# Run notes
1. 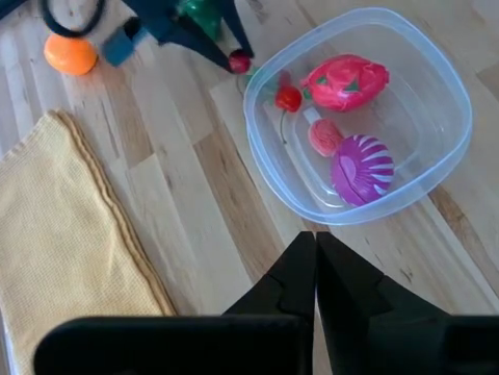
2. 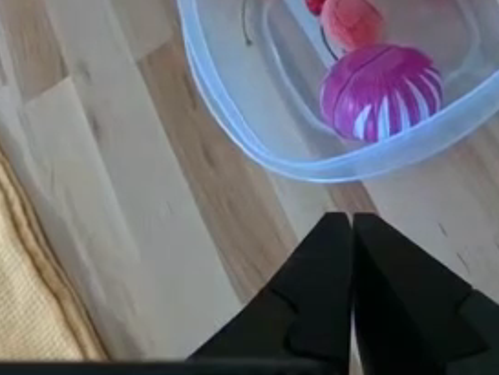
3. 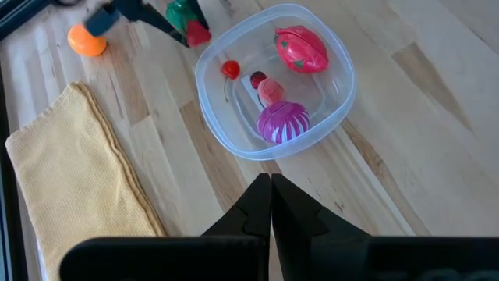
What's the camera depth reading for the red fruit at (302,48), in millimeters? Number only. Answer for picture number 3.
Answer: 271
